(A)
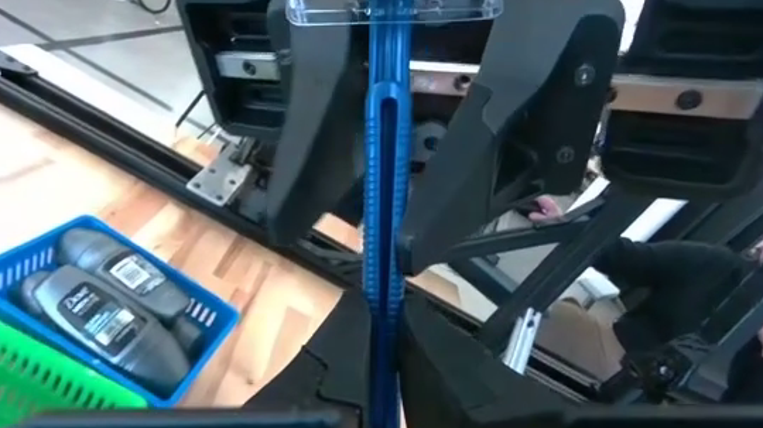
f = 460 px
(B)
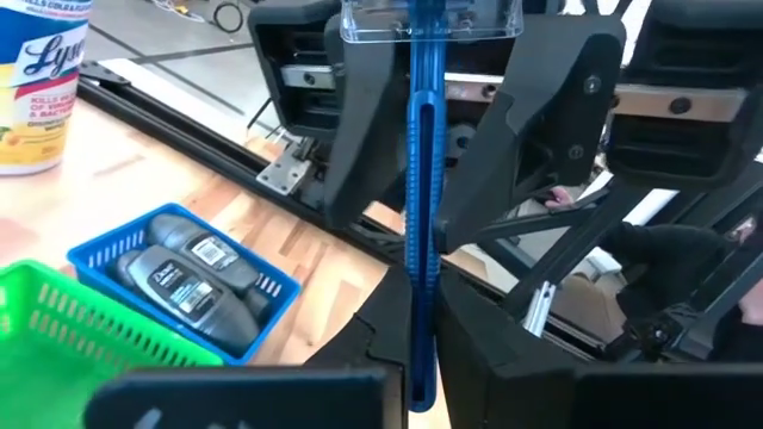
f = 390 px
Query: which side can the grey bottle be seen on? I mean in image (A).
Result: left
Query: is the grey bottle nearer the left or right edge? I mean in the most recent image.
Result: left
